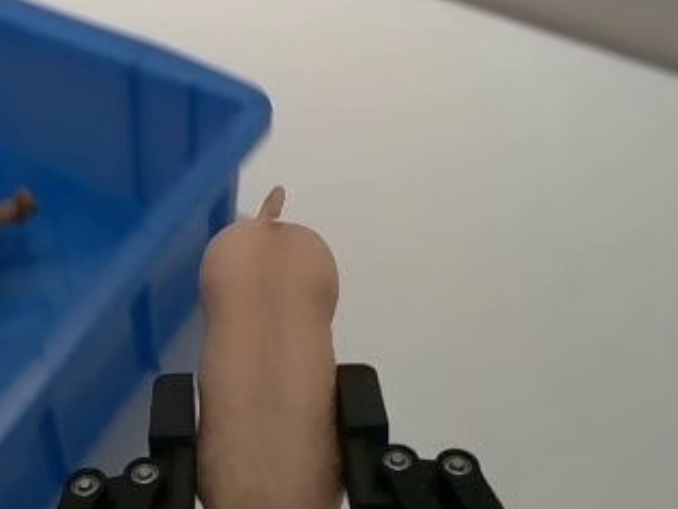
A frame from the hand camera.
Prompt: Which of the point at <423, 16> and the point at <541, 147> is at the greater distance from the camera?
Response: The point at <423, 16>, it's more distant.

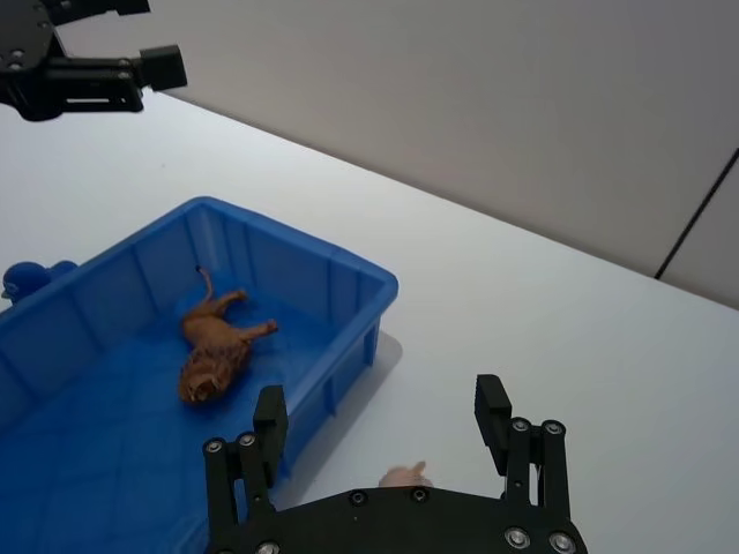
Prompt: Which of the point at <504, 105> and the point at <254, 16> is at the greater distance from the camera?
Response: The point at <254, 16>, it's more distant.

